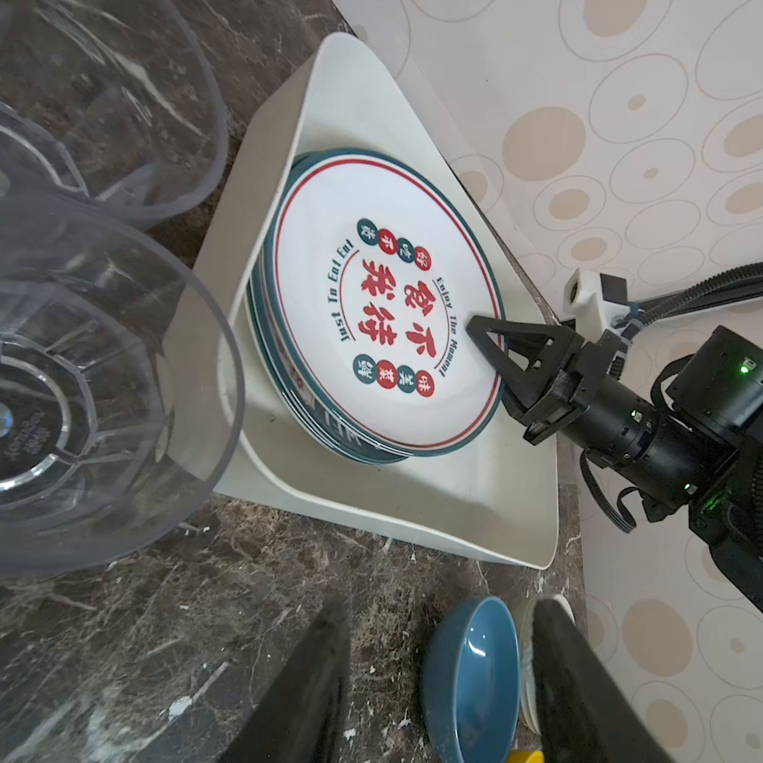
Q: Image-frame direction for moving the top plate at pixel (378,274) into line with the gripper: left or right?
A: right
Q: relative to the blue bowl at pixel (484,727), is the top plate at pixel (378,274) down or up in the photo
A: up
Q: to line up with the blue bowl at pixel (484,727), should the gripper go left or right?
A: right
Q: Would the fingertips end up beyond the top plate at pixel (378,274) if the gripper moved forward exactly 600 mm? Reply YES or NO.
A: YES
